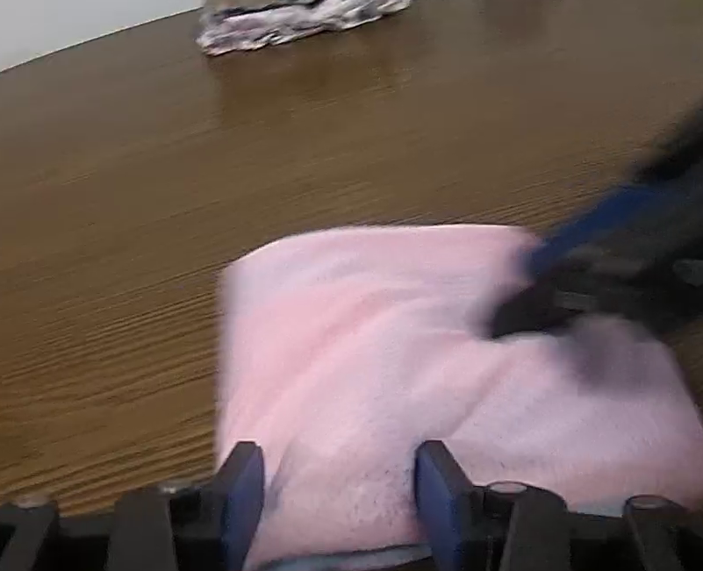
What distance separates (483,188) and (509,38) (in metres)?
0.223

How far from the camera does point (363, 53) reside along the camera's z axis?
45.9cm

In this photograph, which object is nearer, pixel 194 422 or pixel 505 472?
pixel 505 472

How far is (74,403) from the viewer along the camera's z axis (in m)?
0.218

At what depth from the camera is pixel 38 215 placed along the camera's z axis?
1.092 ft

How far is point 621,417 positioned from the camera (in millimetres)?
164

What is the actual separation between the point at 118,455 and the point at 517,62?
35.6 centimetres

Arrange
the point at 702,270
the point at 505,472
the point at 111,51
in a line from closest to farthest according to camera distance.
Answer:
the point at 702,270 < the point at 505,472 < the point at 111,51

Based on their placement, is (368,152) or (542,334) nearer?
(542,334)

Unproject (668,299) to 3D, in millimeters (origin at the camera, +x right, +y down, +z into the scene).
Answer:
(68, 3, 129)

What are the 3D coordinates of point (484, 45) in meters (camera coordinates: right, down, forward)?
(0.097, -0.176, 0.448)

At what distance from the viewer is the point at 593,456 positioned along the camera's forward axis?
15.8cm

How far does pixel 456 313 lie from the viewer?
0.184 m

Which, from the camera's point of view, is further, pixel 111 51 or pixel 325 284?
pixel 111 51

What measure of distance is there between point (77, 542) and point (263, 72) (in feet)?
1.363

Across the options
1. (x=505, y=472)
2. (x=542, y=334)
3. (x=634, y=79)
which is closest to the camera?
(x=505, y=472)

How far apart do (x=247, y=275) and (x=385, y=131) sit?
177 millimetres

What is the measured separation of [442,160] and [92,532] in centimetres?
26.4

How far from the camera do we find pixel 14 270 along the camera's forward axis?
0.956 ft

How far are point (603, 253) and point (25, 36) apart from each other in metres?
0.682

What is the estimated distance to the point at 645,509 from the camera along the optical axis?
90 mm

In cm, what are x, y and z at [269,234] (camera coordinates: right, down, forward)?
(-3.6, -2.2, 28.5)

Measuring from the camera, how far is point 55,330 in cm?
25.1
